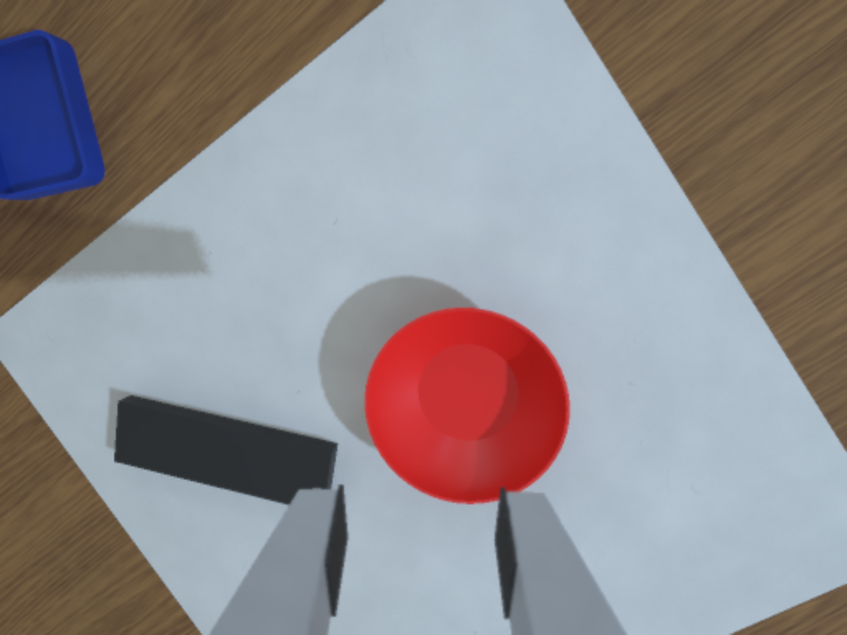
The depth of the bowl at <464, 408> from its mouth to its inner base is 0.021 metres.
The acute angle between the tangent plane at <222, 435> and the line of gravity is 89 degrees.
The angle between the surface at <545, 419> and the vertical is 42 degrees.
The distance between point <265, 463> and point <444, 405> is 0.091 metres.
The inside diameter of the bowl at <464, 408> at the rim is 0.082 metres.
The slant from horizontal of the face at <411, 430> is 44 degrees.
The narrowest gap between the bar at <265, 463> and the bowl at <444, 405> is 0.030 metres.
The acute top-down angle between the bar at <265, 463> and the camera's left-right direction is 10 degrees.
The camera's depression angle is 77 degrees.
